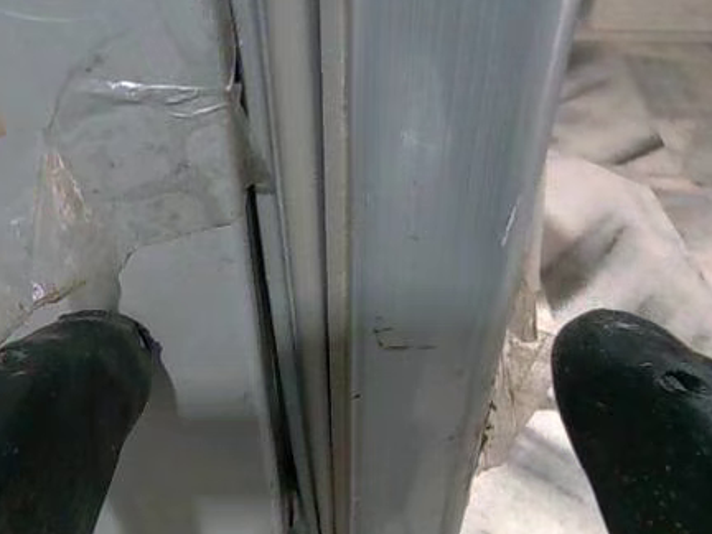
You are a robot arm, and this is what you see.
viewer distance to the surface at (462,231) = 9 cm
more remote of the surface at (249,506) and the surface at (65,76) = the surface at (249,506)
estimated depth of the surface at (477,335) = 10 cm
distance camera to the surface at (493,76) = 8 cm
